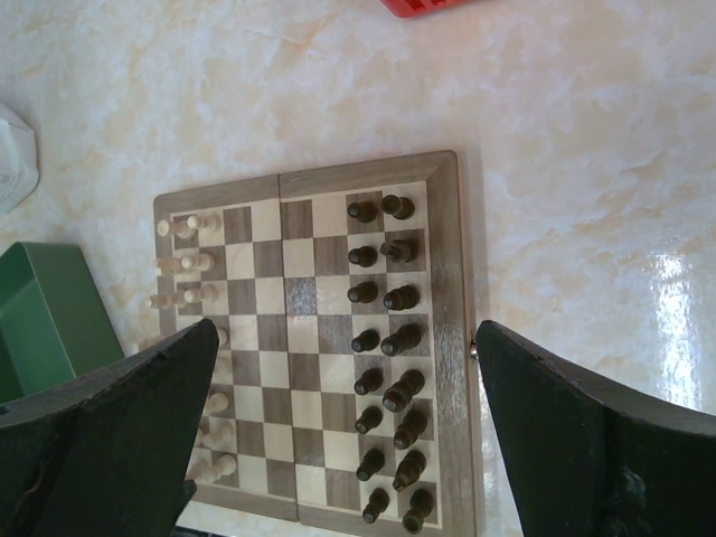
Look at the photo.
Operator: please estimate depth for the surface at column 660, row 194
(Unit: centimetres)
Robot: 27.9cm
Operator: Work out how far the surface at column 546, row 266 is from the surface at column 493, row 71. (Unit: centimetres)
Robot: 14.7cm
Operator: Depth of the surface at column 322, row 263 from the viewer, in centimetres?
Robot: 34.6cm
